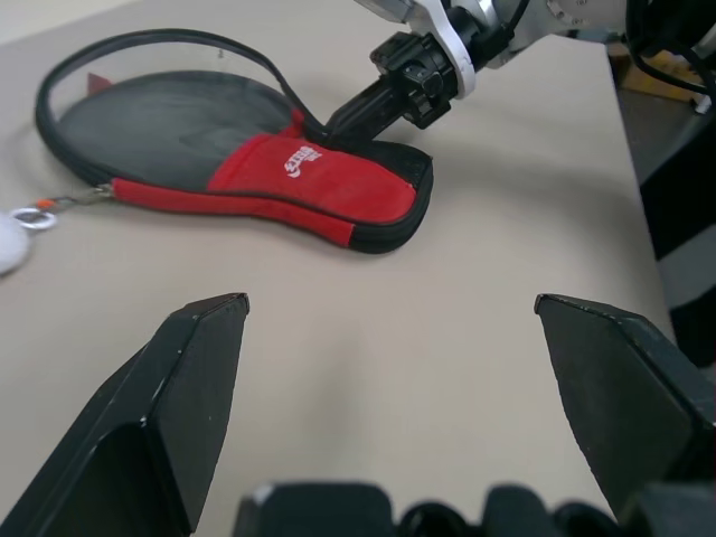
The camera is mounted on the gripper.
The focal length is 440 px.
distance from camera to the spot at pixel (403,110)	305 millimeters
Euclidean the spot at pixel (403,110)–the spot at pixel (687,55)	177 millimeters
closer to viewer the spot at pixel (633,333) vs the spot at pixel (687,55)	the spot at pixel (633,333)
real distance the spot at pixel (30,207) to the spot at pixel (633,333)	289 millimeters
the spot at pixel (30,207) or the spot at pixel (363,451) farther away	the spot at pixel (30,207)
